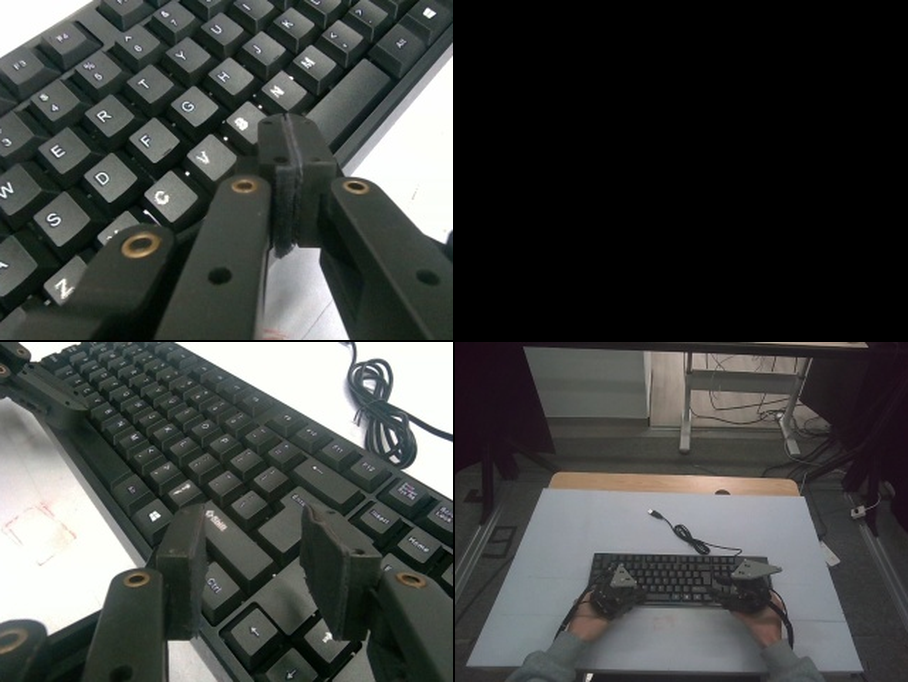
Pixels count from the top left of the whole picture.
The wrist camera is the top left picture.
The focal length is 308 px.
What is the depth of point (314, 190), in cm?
7.6
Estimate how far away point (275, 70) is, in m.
0.123
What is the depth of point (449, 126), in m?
0.137
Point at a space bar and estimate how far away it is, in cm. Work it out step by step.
Pixel: (348, 91)
Edges: (333, 89), (363, 115)
Apparent span = sqrt((363 - 333)**2 + (115 - 89)**2) = 40 px
True span ~ 1.5 cm
Depth = focal length * true span / apparent span = 308 * 1.5 / 40 = 11.6 cm
